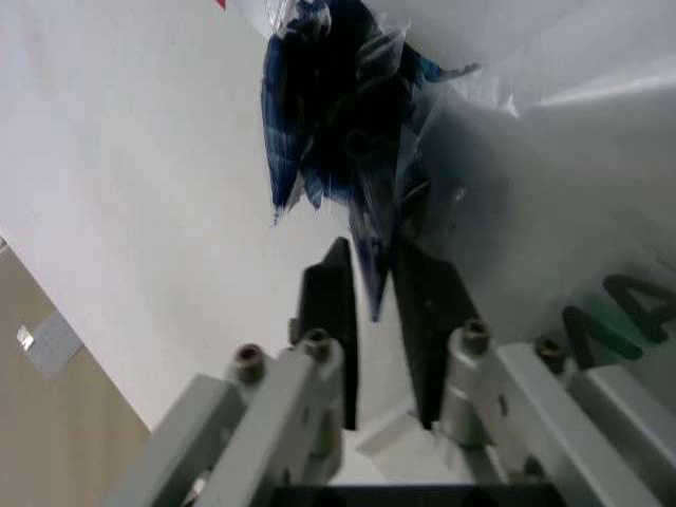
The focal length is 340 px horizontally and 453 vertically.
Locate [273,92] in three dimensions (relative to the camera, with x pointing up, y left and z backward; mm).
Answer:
(41, 20, -116)

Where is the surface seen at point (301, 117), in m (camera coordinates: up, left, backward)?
(0.038, 0.012, -0.128)

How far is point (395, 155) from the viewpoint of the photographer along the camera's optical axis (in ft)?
0.420

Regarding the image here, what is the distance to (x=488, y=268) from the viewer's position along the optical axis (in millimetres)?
168

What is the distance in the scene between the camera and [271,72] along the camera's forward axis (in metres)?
0.117

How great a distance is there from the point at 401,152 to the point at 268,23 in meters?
0.113

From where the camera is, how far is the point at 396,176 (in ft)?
0.416

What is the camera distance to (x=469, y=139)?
151 millimetres

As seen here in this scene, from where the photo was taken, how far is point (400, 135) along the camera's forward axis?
130 mm

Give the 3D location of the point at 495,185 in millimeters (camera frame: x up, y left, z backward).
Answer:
(24, -73, -153)

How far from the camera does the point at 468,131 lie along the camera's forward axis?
15.0 centimetres

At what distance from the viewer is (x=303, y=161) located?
127mm

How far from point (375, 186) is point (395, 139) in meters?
0.017

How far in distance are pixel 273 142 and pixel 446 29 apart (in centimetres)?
9.3

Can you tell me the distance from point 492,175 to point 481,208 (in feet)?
0.044

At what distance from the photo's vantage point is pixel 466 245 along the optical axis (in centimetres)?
16.8
